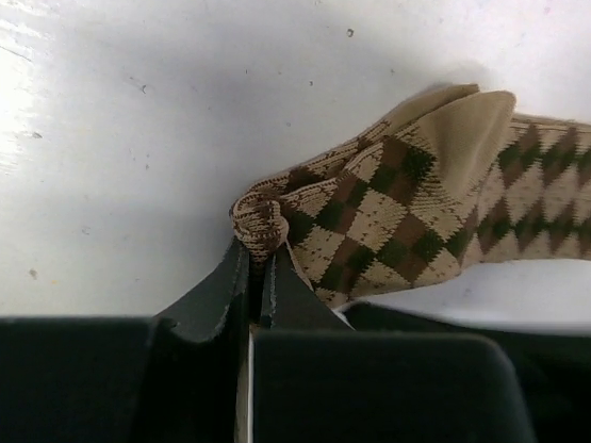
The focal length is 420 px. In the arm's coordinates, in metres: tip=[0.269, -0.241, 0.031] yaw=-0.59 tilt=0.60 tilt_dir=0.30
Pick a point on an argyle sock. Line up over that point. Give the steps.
Argyle sock: at (458, 181)
Where the gripper would land: (243, 219)
Offset right in the image ≈ 0.078 m
Offset up in the image ≈ 0.017 m
Image right, in the arm's axes = (cos(yaw), sin(yaw)) = (cos(-0.59), sin(-0.59)) = (0.831, -0.556)
Image up, in the arm's axes = (-sin(yaw), cos(yaw)) = (0.556, 0.831)
Move = offset right × image right + offset up × image up = 0.078 × (0.831, -0.556) + 0.017 × (0.556, 0.831) = (0.074, -0.029) m
New position = tip + move = (0.269, -0.241) + (0.074, -0.029) = (0.343, -0.270) m
Length of the move = √(0.074² + (-0.029)²) = 0.079 m
Already lined up (within 0.02 m)? 0.079 ≥ 0.02, so no
